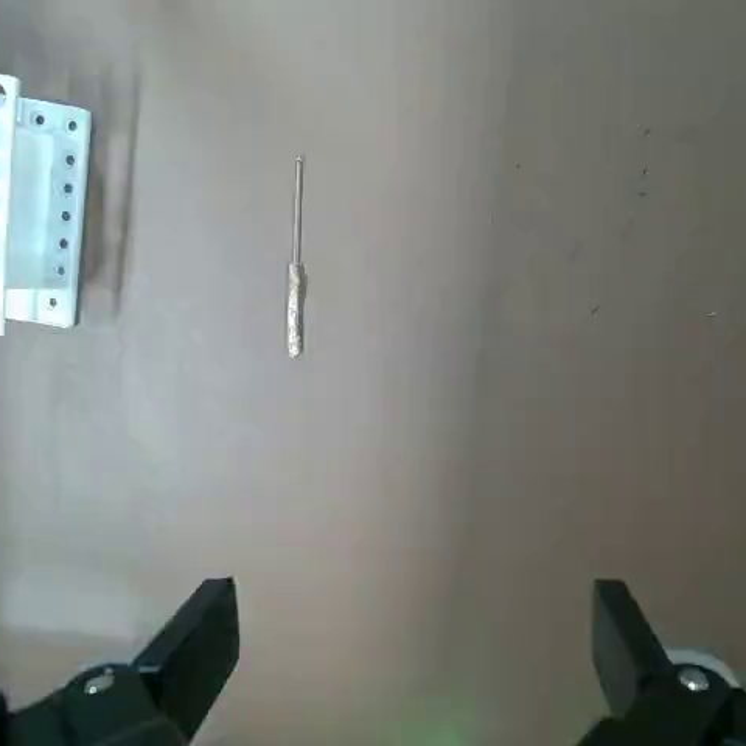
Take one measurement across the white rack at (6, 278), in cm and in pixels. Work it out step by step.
Real size ≈ 20.7 cm
Edges: (22, 98), (22, 320)
Apparent size = 320 - 98 = 222 px
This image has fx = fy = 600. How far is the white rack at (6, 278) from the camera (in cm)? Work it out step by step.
Depth = focal length × real size / apparent size = 600 × 20.7 / 222 = 55.9 cm
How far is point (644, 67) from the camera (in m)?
0.548
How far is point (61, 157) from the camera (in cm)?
56.6
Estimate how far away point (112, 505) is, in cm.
64.7
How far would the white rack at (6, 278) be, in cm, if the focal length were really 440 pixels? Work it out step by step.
Depth = focal length × real size / apparent size = 440 × 20.7 / 222 = 41.0 cm
